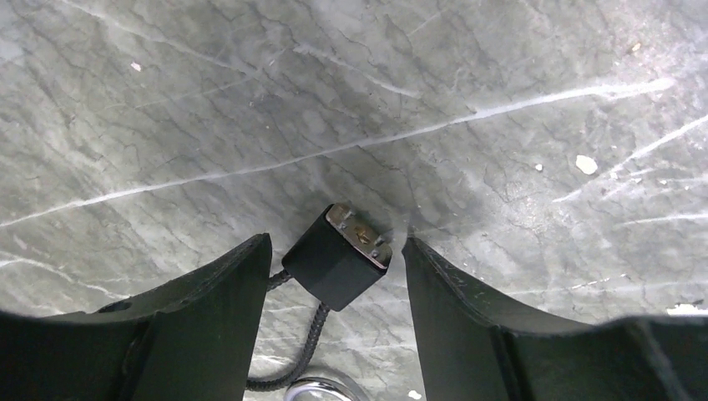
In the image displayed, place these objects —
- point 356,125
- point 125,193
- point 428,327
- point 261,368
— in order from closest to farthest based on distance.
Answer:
point 428,327
point 356,125
point 125,193
point 261,368

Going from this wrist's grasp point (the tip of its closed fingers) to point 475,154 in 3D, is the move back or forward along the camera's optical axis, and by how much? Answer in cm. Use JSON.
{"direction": "back", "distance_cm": 1.8}

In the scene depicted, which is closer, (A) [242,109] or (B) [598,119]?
(B) [598,119]

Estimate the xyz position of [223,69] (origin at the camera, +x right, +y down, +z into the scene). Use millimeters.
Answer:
(-49, -50, 134)

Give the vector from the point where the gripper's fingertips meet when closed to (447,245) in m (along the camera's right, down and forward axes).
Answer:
(0.045, 0.000, 0.000)

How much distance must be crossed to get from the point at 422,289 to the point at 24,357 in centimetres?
9.3

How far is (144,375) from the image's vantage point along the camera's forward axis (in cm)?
6.1

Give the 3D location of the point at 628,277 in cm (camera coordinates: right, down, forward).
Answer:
(10.9, 3.0, 14.1)

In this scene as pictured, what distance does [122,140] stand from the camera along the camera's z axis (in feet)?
0.513

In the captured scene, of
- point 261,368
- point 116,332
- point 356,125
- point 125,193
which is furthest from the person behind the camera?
point 261,368

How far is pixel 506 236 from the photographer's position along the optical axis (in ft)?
0.469

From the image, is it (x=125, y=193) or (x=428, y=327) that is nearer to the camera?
(x=428, y=327)

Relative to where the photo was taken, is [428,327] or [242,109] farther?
[242,109]

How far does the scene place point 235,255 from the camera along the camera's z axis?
11.8 centimetres

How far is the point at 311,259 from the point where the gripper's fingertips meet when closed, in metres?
0.013

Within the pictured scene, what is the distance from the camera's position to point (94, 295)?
0.672ft

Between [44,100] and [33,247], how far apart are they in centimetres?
9.2

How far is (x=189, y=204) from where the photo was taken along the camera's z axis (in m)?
0.165

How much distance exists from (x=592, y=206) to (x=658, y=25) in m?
0.060

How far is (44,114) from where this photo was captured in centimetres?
15.8

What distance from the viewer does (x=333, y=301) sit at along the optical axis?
0.148 m

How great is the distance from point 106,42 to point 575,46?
168 mm

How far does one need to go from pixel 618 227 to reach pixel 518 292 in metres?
0.045

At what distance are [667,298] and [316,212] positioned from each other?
5.71 inches

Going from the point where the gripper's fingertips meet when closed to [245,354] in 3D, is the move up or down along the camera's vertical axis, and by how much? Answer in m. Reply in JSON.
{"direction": "down", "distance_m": 0.030}

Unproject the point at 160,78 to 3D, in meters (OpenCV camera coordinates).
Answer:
(-0.076, -0.049, 0.141)

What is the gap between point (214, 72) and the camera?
13.6 cm
